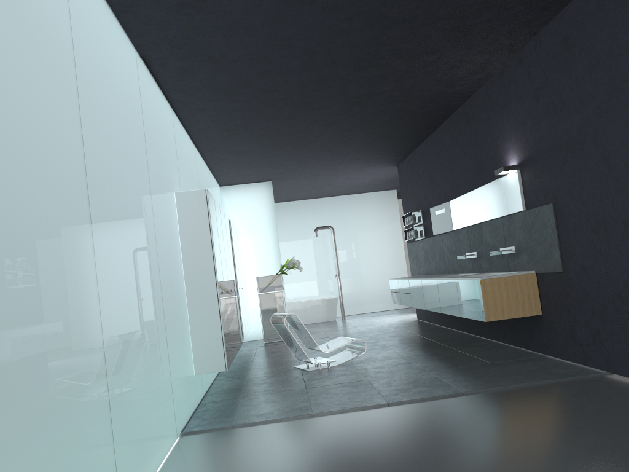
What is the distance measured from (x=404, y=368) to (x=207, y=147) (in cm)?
503

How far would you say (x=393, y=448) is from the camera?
163 inches

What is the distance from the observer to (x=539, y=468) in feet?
11.3

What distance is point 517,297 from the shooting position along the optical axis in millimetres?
6867

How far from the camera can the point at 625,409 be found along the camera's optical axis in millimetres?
4431

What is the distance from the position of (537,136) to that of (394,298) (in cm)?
613

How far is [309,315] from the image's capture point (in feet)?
51.6

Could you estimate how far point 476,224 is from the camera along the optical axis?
8.68 m

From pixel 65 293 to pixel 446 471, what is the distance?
2.60 meters

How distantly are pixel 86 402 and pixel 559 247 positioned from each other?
209 inches

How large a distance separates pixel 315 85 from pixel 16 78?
4.83 metres

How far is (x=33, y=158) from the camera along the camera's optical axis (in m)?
2.66

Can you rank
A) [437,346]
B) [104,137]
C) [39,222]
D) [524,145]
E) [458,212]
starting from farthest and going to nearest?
[458,212], [437,346], [524,145], [104,137], [39,222]

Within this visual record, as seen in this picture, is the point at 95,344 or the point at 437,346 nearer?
the point at 95,344

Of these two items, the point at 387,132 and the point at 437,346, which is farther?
the point at 387,132

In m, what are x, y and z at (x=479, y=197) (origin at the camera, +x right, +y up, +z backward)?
(2.54, 0.77, -8.39)

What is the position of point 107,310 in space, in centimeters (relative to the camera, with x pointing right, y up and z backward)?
(-134, -40, -352)

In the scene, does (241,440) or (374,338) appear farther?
(374,338)

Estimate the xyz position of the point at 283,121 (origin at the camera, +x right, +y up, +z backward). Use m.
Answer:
(-0.48, 1.95, -8.42)

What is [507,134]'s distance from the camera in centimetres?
726

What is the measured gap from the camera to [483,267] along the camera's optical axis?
861cm

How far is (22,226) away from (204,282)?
164 inches

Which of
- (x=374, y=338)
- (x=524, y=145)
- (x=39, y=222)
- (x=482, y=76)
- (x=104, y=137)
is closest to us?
(x=39, y=222)
